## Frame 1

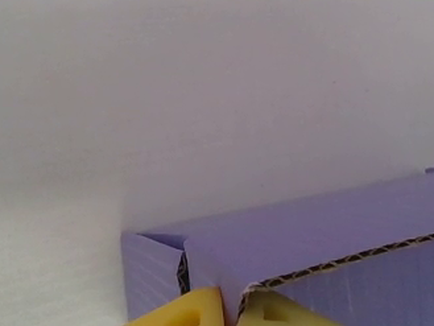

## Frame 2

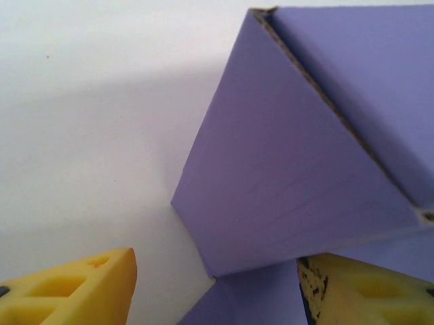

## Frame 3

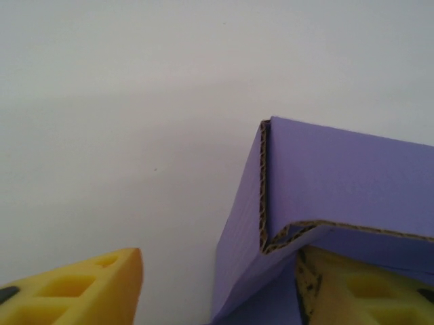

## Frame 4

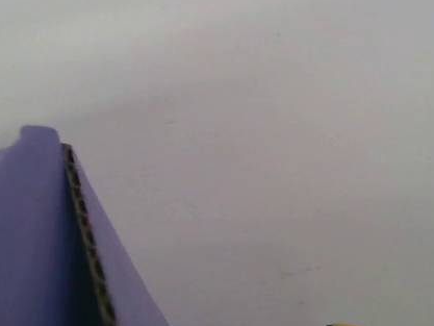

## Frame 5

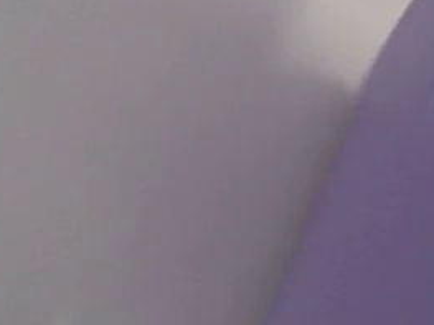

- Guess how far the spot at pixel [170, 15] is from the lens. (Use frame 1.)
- Somewhere near 8.7 inches.
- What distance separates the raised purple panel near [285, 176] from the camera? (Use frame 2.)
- Around 2.1 inches.
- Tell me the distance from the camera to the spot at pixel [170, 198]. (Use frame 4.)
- Its depth is about 6.1 inches.
